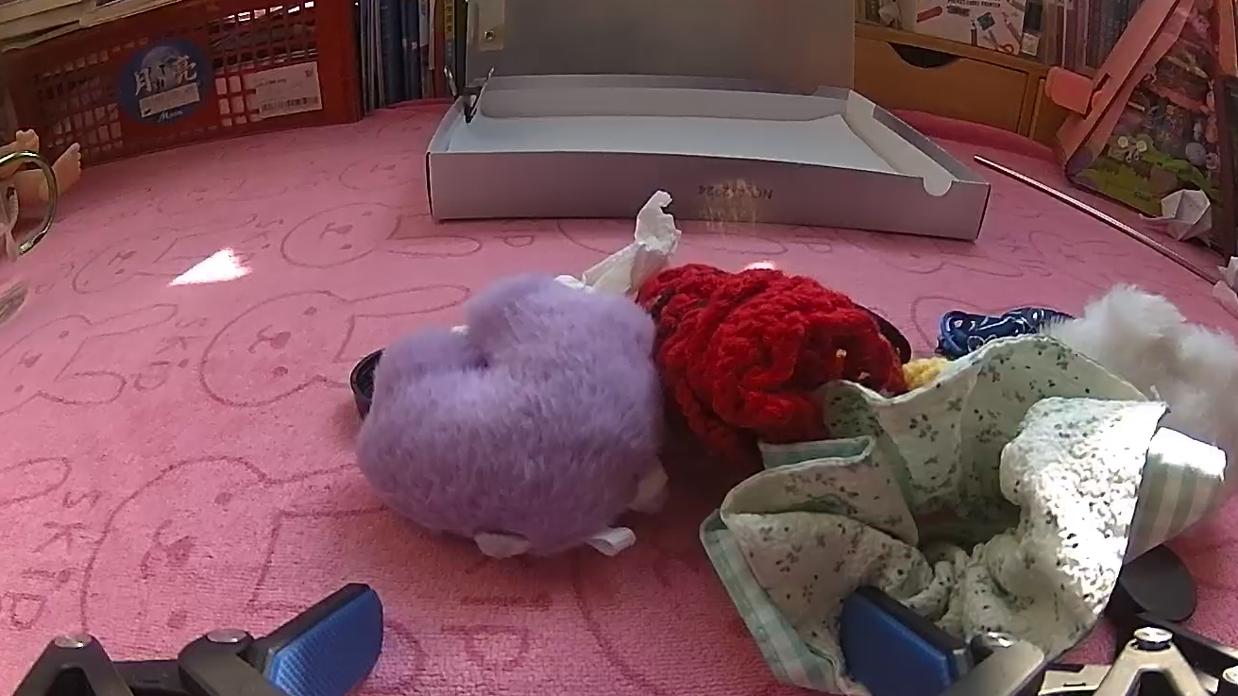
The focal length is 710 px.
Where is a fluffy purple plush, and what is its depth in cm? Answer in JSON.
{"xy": [511, 423], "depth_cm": 15.7}
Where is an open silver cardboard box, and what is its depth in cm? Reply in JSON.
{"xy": [709, 168], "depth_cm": 32.1}
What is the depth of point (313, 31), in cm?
47.3
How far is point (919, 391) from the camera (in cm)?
13.6
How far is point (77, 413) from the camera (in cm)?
20.8
